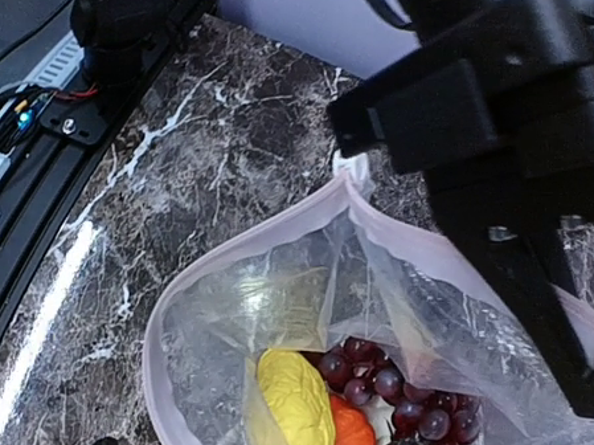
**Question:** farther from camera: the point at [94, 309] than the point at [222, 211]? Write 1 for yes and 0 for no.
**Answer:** 0

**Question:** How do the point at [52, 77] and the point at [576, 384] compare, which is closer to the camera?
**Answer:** The point at [576, 384]

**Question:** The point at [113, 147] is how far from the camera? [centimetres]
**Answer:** 41.4 cm

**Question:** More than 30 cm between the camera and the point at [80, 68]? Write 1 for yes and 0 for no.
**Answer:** 1

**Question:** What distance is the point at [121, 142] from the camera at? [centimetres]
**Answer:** 42.0 cm

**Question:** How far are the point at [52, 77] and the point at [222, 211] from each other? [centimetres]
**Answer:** 24.3 cm

